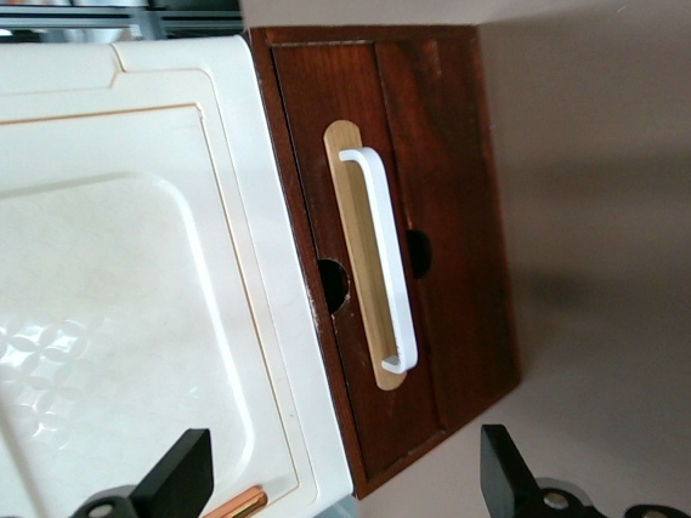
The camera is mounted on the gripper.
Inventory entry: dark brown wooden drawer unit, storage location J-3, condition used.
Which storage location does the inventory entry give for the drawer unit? Location J-3
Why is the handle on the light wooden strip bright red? The handle on the light wooden strip is white, not red.
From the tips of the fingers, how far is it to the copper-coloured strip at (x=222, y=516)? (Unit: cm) 20.0 centimetres
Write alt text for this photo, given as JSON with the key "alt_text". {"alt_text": "A white handle on a light wooden strip, resting against a dark brown wooden unit beside a white panel, with black gripper fingers at the bottom edge."}
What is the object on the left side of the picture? It is a large white panel with a raised border, which looks like plastic.
